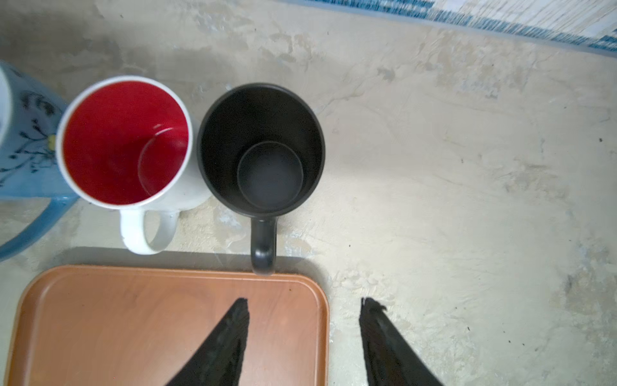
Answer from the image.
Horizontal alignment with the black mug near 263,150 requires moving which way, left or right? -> Left.
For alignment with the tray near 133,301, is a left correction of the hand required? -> Yes.
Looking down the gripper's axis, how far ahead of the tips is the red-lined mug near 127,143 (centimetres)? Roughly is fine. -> Approx. 12 cm.
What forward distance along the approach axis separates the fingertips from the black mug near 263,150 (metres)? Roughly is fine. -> Approx. 0.16 m.
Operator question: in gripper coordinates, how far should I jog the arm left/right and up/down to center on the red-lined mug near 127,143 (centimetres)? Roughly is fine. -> Left: 15 cm and up: 4 cm.
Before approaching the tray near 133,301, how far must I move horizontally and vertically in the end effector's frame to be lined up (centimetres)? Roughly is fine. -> Left: 16 cm and down: 9 cm.
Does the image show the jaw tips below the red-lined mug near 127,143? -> Yes.
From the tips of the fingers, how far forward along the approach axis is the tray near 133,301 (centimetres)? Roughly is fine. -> Approx. 8 cm.
